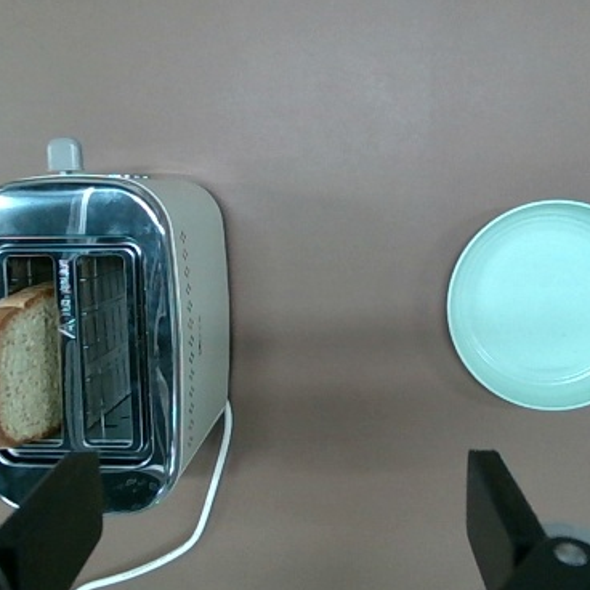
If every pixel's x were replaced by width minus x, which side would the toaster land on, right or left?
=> Right
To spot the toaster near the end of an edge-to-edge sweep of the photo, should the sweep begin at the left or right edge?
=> Right
